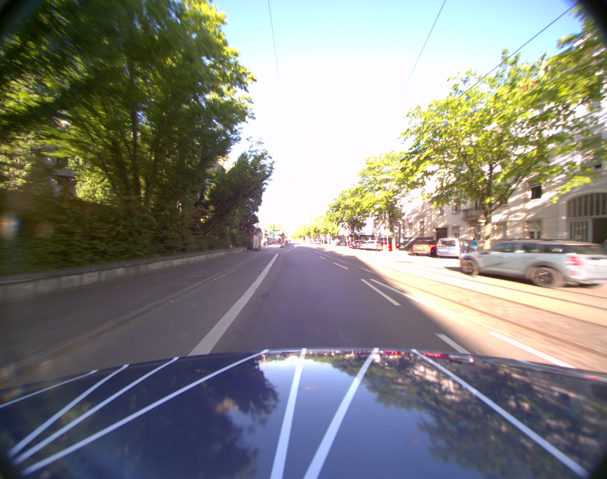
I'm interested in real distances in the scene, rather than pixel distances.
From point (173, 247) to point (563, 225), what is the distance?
24.9 m

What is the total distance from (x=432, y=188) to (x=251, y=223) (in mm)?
24010

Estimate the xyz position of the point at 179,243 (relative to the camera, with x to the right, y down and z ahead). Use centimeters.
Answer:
(-670, 9, 1141)

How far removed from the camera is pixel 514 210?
17.8m

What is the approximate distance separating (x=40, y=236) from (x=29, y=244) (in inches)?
15.9

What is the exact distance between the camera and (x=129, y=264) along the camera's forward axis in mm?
8413

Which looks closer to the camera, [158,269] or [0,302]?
[0,302]

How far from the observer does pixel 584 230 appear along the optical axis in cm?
1379

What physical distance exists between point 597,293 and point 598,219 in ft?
42.4

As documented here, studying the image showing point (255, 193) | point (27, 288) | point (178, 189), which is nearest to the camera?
point (27, 288)

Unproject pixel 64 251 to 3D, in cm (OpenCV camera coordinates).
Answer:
(-716, 29, 636)

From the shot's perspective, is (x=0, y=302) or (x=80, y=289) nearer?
(x=0, y=302)

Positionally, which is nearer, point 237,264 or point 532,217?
point 237,264

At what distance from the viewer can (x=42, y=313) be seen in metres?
4.50

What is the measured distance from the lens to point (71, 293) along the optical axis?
5.81 metres

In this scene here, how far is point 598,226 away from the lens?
15023 mm

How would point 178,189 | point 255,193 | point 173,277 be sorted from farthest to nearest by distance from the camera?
point 255,193
point 178,189
point 173,277

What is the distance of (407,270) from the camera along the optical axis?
38.0 ft

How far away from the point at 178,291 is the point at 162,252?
543 cm

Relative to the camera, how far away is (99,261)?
7.59 meters

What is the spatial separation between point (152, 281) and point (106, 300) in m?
2.42

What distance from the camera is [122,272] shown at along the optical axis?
7.42 m

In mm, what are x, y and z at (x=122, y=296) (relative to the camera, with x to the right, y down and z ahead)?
(-5107, 1539, 5971)
